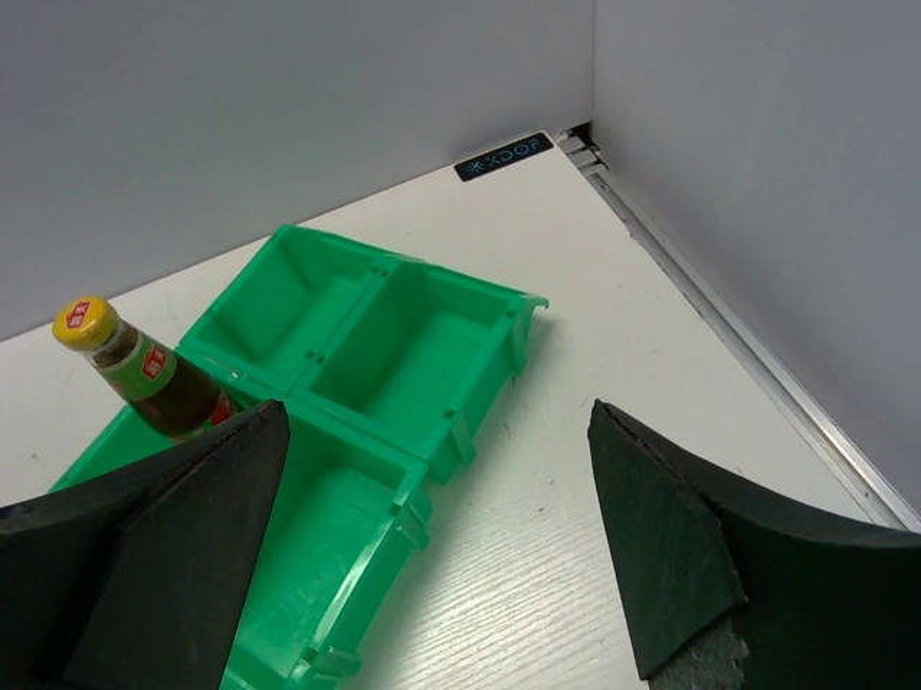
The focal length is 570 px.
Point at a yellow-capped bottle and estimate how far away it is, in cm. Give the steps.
Pixel: (174, 396)
Endpoints: (119, 393), (163, 345)
Span in the image = sqrt((163 - 119)**2 + (393 - 345)**2) = 65 px
True span ~ 3.9 cm
Depth = focal length * true span / span in the image = 570 * 3.9 / 65 = 34.2 cm
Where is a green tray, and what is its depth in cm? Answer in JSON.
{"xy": [389, 351], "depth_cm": 48.8}
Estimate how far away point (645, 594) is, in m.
0.11
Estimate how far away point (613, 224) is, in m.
0.55
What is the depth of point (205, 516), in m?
0.10
